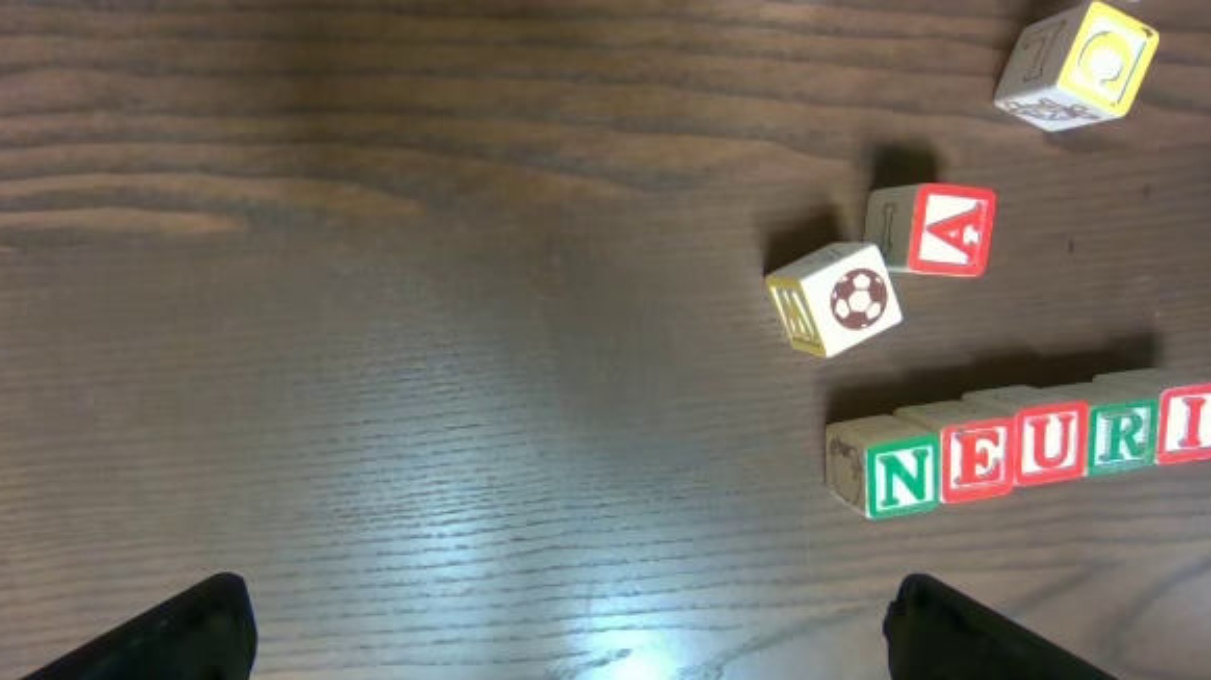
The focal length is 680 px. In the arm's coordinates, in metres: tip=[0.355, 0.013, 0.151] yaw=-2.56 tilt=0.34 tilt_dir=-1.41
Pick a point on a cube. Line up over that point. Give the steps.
Cube: pixel (1080, 61)
Going straight down, the gripper lands at: (500, 404)
Error right in the image ~ 0.196 m
Error up in the image ~ 0.121 m
Image right, in the arm's axes = (cos(yaw), sin(yaw)) = (cos(-2.56), sin(-2.56)) = (-0.836, -0.549)
Image up, in the arm's axes = (-sin(yaw), cos(yaw)) = (0.549, -0.836)
Move = error right * image right + error up * image up = 0.196 * (-0.836, -0.549) + 0.121 * (0.549, -0.836) = (-0.097, -0.209) m
Target = tip + move = (0.355, 0.013) + (-0.097, -0.209) = (0.258, -0.196) m
Length of the move = sqrt((-0.097)**2 + (-0.209)**2) = 0.230 m
Lined up before moving (within 0.02 m)? 0.230 >= 0.02, so no
